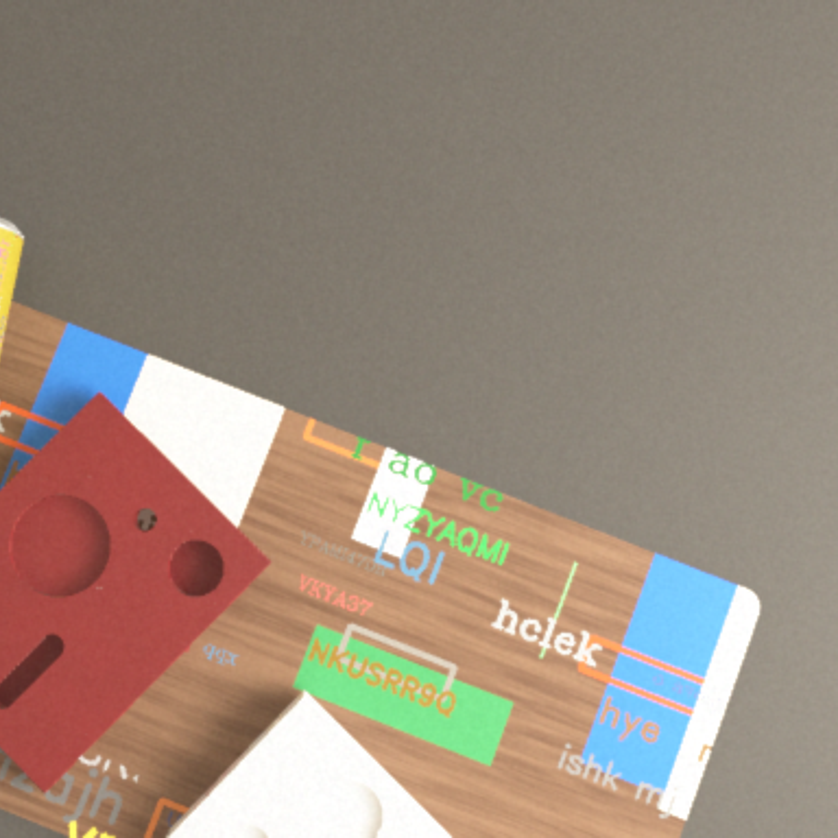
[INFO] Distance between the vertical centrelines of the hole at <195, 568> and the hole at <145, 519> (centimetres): 3.4
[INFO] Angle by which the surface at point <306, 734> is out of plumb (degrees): 90
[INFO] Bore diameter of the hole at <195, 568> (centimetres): 2.7
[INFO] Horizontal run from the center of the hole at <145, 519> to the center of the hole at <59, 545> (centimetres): 4.3
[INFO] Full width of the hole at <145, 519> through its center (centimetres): 1.1
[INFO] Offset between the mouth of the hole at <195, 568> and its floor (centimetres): 1.0
